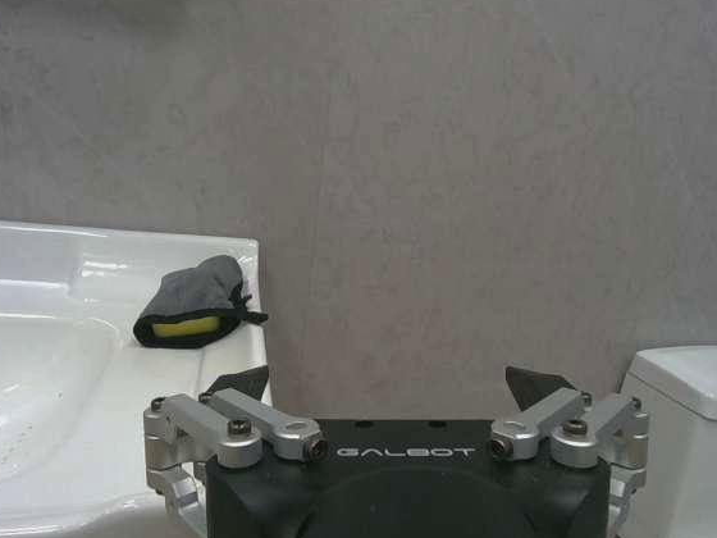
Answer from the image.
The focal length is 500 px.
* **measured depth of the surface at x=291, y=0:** 62.0 cm
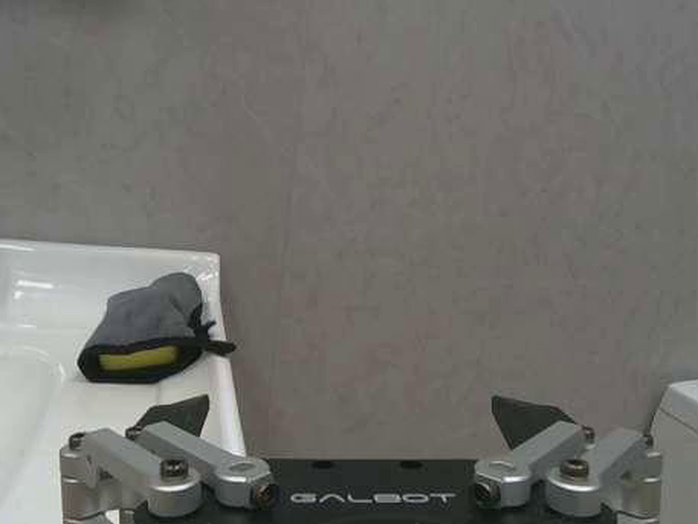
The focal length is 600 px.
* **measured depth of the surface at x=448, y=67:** 71.5 cm
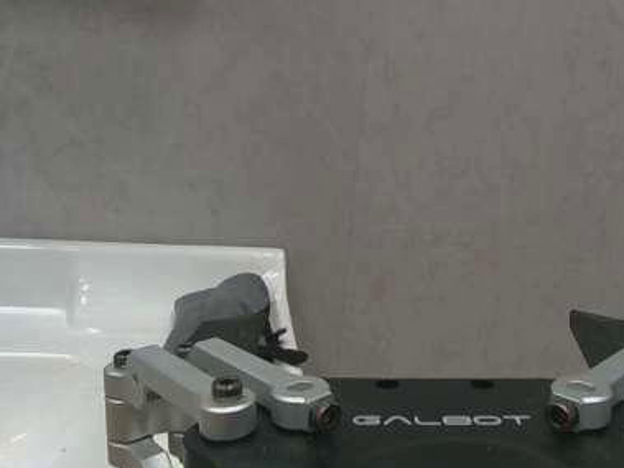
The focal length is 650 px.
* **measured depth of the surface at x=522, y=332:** 85.5 cm
